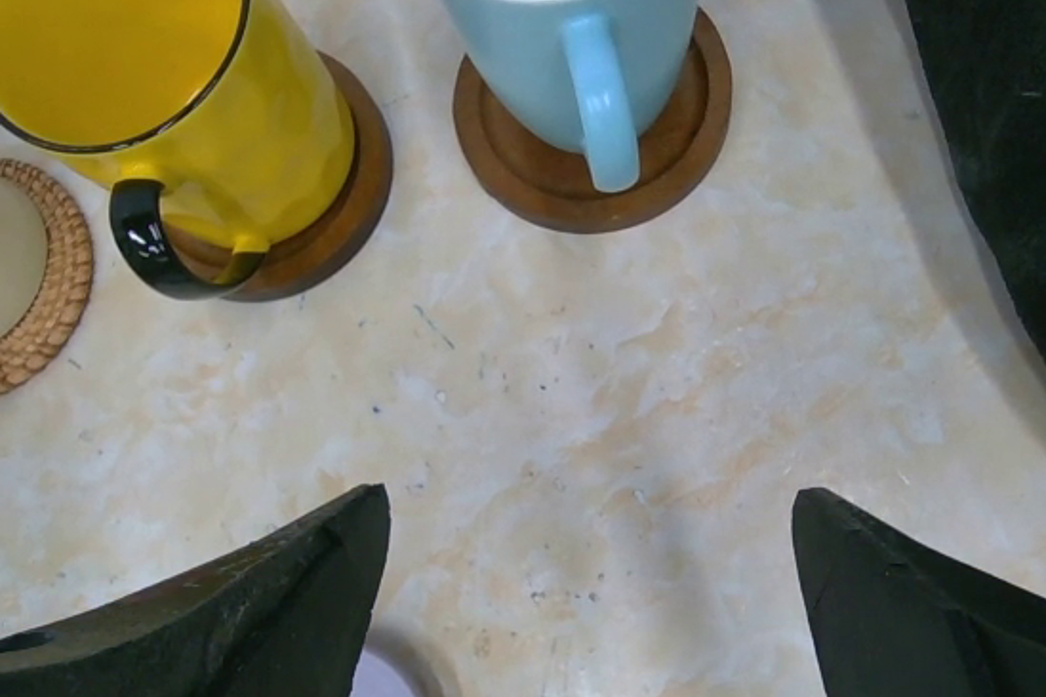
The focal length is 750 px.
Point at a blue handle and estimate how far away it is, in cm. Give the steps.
Pixel: (612, 147)
Opposite edges: (584, 15), (620, 191)
Size in the image = √((620 − 584)² + (191 − 15)²) = 180 px
True size ≈ 4.5 cm
Depth = focal length × true size / size in the image = 750 × 4.5 / 180 = 18.8 cm
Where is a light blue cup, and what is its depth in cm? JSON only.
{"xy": [578, 25], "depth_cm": 19.0}
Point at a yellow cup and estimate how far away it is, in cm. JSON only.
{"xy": [159, 67], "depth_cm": 27.2}
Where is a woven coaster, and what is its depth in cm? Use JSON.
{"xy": [35, 339], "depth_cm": 30.0}
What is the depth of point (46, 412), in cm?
30.0
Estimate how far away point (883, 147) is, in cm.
28.4
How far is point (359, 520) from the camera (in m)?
0.13
